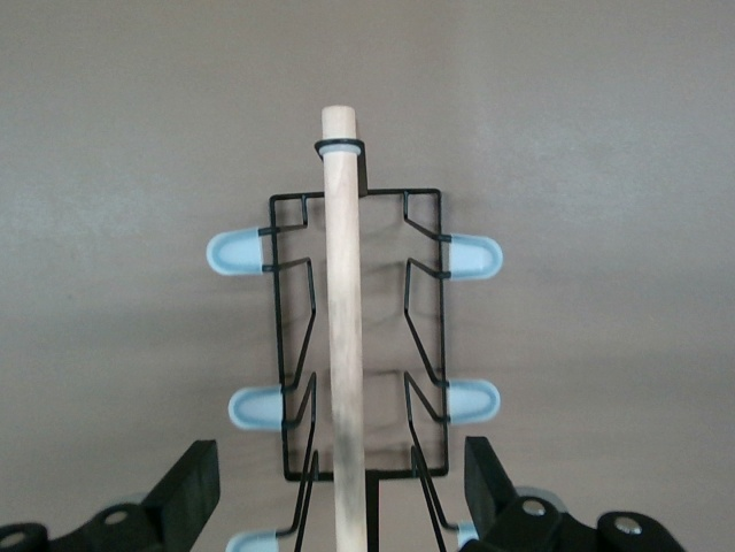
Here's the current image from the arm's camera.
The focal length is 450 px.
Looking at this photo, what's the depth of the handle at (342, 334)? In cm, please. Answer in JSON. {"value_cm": 17.4}
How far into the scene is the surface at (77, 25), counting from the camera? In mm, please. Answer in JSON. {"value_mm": 336}
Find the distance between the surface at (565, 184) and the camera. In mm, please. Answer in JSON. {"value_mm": 344}
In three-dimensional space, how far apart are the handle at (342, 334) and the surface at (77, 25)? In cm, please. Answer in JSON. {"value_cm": 34.3}
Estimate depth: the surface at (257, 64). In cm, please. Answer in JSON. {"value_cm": 33.7}
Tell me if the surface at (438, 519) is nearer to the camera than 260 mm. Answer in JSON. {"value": false}
